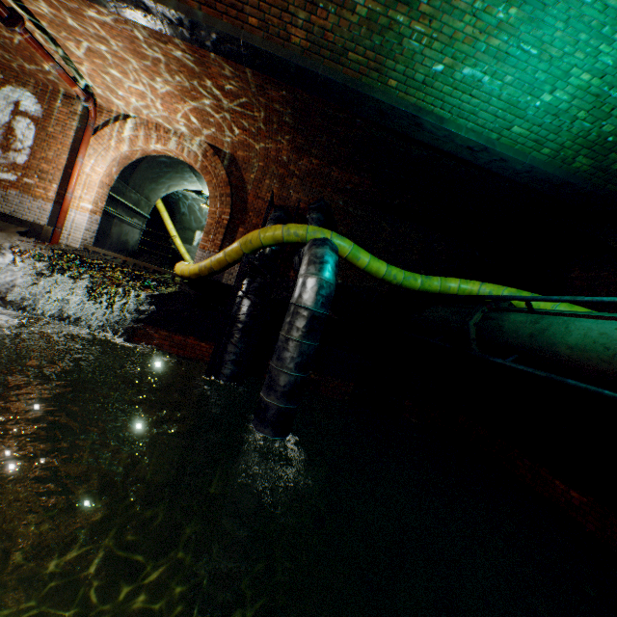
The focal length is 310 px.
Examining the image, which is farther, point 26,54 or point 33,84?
point 33,84

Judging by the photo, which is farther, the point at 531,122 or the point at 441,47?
the point at 531,122

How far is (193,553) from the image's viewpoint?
6.41 metres

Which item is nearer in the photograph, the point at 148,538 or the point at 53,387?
the point at 148,538

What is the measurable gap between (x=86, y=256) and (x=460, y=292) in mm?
10426

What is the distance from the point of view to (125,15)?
4840 mm

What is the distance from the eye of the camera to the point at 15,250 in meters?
6.88

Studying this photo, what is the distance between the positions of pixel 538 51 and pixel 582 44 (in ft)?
1.42

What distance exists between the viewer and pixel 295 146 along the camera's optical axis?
8.16 meters

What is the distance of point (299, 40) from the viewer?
4504 mm

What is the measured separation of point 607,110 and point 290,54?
4562 millimetres

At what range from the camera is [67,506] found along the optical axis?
6.45 metres

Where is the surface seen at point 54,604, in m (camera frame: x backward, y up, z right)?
(-5.04, -4.84, -4.15)

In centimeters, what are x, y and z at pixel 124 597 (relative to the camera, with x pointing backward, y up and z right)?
(-545, -510, -325)

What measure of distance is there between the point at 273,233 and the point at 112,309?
166 inches

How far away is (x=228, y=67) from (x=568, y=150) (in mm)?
6046

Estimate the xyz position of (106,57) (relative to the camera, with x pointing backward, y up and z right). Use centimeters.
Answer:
(-696, 566, -455)

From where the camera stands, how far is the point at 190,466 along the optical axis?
21.2 feet

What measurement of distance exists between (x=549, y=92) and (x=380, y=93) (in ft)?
7.57

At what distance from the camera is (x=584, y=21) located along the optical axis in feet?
11.2

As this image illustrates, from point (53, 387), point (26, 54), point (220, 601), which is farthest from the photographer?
point (26, 54)

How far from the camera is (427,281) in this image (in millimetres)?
6965

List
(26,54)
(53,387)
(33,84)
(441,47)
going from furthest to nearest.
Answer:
1. (33,84)
2. (26,54)
3. (53,387)
4. (441,47)
